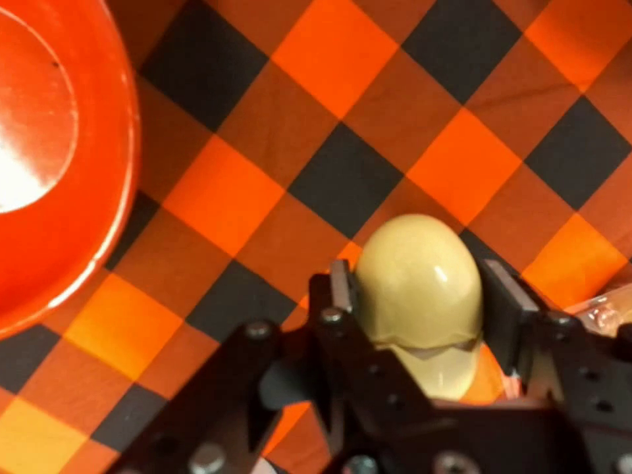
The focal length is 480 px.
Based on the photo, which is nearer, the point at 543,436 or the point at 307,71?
the point at 543,436

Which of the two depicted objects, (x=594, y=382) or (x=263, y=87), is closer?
(x=594, y=382)

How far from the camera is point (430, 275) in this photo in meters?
0.15

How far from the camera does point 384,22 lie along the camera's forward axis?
0.20 meters

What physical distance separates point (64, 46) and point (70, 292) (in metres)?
0.10

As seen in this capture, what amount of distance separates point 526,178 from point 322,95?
105mm

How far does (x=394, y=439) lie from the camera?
0.08m

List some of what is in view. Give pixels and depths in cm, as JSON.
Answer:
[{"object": "egg toy", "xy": [417, 279], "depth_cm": 14.9}, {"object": "red bowl", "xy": [26, 253], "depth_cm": 20.0}, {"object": "checked cloth", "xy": [226, 194], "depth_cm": 21.8}]

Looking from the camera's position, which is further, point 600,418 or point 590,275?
point 590,275

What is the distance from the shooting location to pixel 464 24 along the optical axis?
20.7 centimetres

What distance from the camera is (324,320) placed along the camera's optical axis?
12.5cm

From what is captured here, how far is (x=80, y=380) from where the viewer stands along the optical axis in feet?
0.78

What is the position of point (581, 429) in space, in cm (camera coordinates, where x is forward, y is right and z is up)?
(7.9, 4.4, -3.2)

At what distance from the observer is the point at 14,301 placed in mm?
184

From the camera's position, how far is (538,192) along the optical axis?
23.1 centimetres

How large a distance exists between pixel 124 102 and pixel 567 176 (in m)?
0.20

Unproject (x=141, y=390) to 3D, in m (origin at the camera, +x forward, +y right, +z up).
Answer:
(0.242, -0.087, -0.077)

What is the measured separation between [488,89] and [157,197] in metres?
0.16
